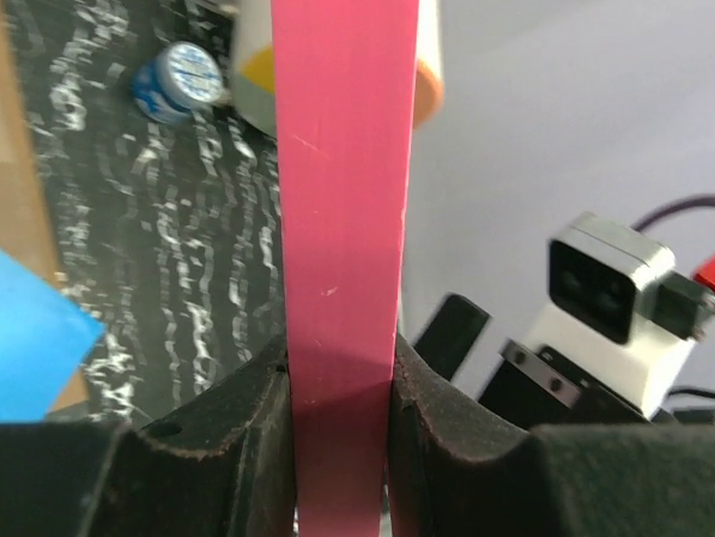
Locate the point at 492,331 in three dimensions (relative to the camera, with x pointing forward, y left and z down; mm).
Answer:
(849, -221, 103)

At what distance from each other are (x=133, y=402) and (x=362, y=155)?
50.7 centimetres

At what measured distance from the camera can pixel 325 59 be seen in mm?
73

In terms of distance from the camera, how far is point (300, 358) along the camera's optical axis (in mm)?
98

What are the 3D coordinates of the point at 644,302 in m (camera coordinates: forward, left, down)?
(0.204, -0.113, 0.013)

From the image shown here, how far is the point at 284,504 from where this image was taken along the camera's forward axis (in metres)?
0.099

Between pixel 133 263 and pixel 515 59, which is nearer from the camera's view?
pixel 133 263

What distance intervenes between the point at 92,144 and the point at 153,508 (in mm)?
548

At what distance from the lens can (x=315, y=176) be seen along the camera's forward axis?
0.081 metres

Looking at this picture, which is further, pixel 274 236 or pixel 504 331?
pixel 504 331

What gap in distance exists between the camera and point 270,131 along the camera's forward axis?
665mm

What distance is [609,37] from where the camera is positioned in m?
0.751

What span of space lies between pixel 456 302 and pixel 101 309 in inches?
15.31

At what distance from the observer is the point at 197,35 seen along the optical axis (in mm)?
630

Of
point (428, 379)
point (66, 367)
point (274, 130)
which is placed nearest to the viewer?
point (428, 379)

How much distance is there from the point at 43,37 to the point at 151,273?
0.247 m

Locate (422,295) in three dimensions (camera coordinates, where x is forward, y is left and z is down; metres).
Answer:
(0.931, -0.116, 0.048)

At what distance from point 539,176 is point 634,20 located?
0.807ft

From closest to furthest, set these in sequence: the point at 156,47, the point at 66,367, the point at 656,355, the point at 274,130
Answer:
the point at 656,355 < the point at 66,367 < the point at 156,47 < the point at 274,130

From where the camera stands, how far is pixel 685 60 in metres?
0.693

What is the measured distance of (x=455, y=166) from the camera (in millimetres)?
895

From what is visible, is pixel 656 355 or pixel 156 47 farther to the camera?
pixel 156 47

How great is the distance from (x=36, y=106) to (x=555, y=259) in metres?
0.481
